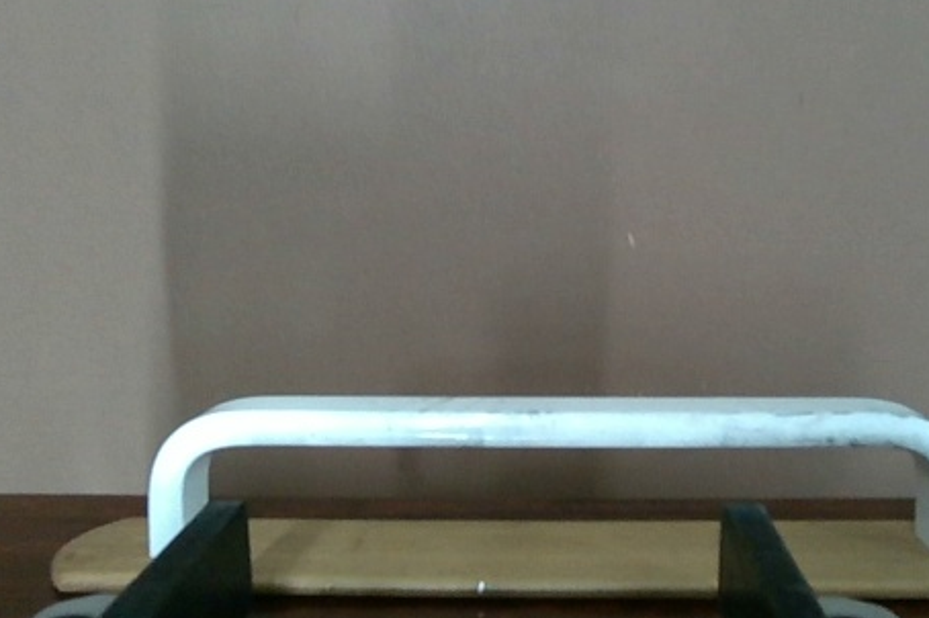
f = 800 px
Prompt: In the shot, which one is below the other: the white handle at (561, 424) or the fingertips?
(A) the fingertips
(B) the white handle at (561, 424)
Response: (A)

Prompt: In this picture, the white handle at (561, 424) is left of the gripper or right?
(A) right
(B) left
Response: (A)

